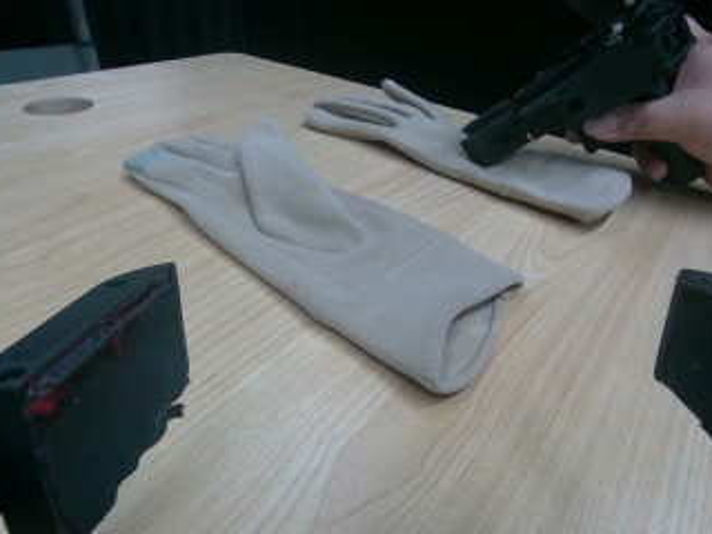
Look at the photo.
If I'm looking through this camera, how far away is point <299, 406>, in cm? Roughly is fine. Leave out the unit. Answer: 16
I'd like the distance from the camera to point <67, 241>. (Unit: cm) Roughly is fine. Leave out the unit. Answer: 24
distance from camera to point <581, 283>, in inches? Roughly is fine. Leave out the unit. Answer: 9
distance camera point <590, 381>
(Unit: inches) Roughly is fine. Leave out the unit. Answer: 7
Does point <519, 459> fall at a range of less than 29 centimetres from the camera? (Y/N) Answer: Y.
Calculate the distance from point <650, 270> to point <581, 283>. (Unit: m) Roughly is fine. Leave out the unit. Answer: 0.04
